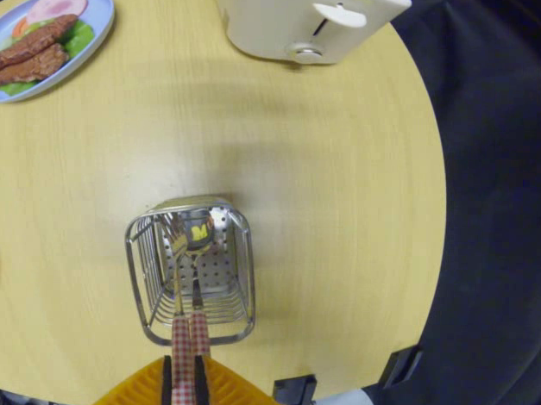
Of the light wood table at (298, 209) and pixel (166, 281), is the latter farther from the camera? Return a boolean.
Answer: False
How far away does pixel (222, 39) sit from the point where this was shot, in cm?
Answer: ~25.3 centimetres.
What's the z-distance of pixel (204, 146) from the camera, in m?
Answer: ~0.258 metres.
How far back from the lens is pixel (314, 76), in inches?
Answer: ~11.1 inches.
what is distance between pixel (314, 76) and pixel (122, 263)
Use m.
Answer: ~0.314 metres.
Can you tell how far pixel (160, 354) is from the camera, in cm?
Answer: ~26.5 centimetres.
